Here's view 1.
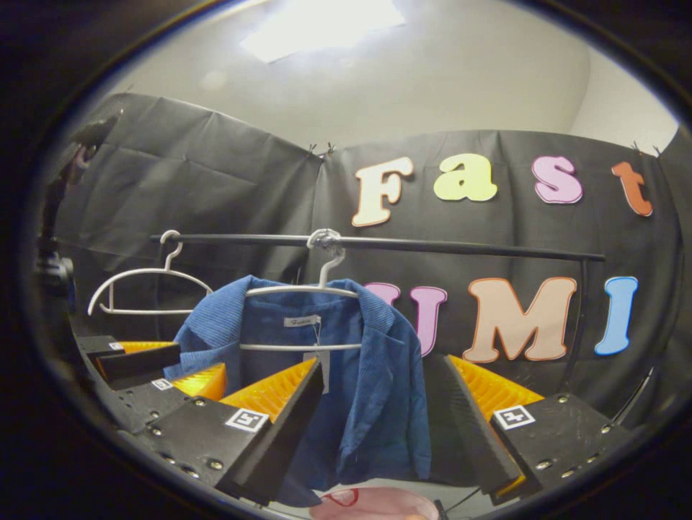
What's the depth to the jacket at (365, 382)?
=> Looking through the camera, the jacket at (365, 382) is about 10.2 inches away.
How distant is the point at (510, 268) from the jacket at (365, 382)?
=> Measured in 3D, the distance from the jacket at (365, 382) to the point at (510, 268) is 22.4 inches.
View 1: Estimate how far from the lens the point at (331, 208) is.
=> The camera is separated from the point at (331, 208) by 40.4 inches.
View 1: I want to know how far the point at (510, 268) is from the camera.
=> The point at (510, 268) has a depth from the camera of 21.8 inches.
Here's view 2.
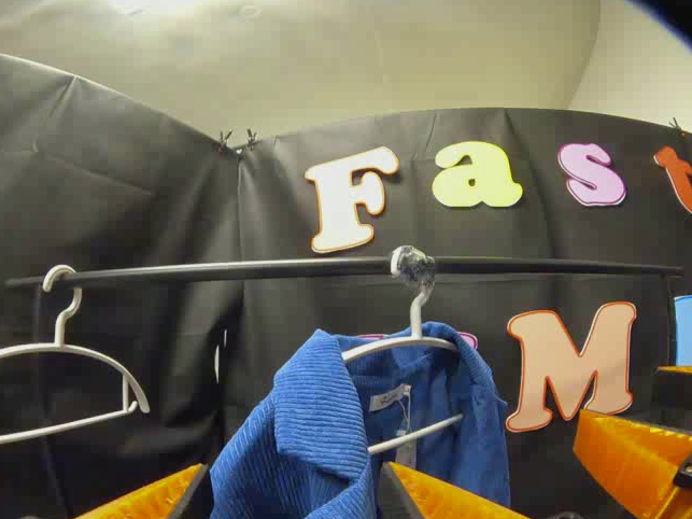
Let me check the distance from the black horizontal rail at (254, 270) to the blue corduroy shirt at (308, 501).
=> The distance from the black horizontal rail at (254, 270) to the blue corduroy shirt at (308, 501) is 8.2 inches.
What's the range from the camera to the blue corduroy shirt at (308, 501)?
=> From the viewpoint of this photo, the blue corduroy shirt at (308, 501) is 5.4 inches away.
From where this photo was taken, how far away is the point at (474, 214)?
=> The camera depth at the point at (474, 214) is 32.5 inches.
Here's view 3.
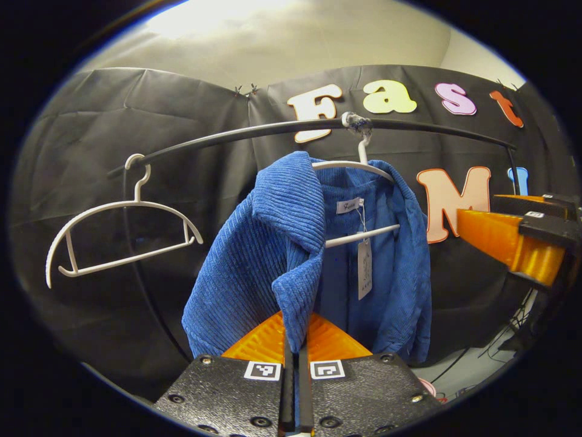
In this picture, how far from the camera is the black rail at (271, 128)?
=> In camera coordinates, the black rail at (271, 128) has a depth of 8.9 inches.
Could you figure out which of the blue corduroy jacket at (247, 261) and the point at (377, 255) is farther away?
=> Of the blue corduroy jacket at (247, 261) and the point at (377, 255), the more distant from the viewpoint is the point at (377, 255).
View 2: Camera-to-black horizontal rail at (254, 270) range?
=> From where the picture was taken, the black horizontal rail at (254, 270) is about 11.2 inches away.
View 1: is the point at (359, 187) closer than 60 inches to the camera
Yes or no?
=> Yes.
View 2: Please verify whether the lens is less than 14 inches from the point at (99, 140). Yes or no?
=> No.
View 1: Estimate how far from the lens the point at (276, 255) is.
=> From the lens, the point at (276, 255) is about 34.8 inches away.
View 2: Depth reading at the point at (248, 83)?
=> Relative to the camera, the point at (248, 83) sits at a depth of 53.0 inches.
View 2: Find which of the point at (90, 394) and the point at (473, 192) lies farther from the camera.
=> Between the point at (90, 394) and the point at (473, 192), the object deeper in the scene is the point at (473, 192).
